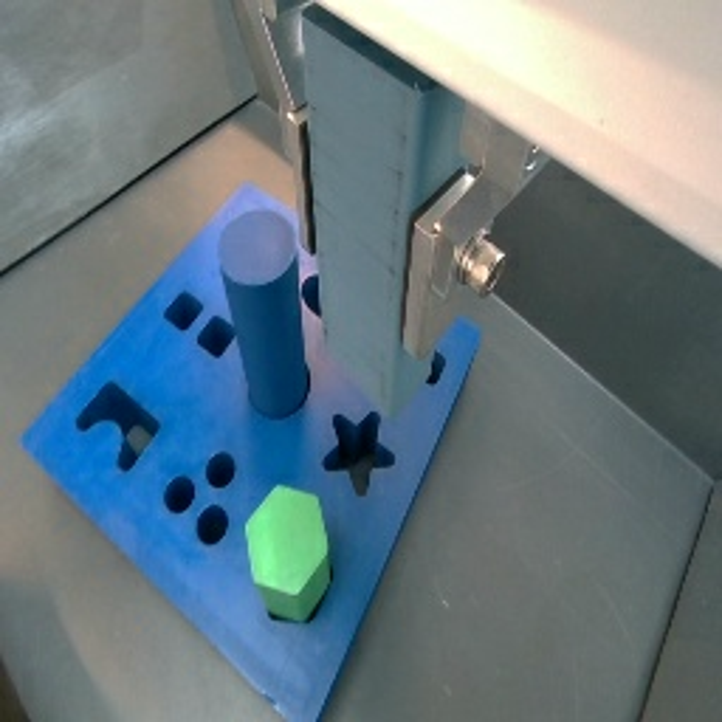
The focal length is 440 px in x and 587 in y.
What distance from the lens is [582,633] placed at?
0.288 meters

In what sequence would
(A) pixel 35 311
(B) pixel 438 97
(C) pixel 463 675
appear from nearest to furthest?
(B) pixel 438 97 → (C) pixel 463 675 → (A) pixel 35 311

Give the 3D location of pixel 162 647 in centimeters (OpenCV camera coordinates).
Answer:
(-12.2, 13.7, 27.8)

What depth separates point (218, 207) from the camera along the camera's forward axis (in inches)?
17.52

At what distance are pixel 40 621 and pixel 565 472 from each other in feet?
1.227

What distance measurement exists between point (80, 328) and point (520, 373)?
14.92 inches

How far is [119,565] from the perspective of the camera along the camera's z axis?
29.8 centimetres

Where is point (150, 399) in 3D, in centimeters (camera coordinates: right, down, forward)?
(-13.6, 1.9, 29.5)

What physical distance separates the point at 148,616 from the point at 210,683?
2.13 inches

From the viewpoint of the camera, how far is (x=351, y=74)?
0.101 metres

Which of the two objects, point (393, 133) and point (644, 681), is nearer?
point (393, 133)

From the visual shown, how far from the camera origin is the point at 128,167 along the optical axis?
45.0 cm

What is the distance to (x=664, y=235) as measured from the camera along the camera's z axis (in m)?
0.307

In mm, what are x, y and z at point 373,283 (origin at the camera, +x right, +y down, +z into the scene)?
(6, -17, 133)

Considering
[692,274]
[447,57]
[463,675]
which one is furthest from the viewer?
[692,274]

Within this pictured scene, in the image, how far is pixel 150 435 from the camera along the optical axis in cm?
33.2

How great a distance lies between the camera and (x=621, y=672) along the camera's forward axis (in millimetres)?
279

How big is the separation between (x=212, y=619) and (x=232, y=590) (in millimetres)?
14

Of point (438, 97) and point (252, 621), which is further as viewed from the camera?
point (252, 621)

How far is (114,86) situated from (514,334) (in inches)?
17.03

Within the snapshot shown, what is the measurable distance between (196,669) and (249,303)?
0.182m

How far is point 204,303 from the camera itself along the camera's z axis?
330 millimetres

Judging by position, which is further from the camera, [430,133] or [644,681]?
[644,681]
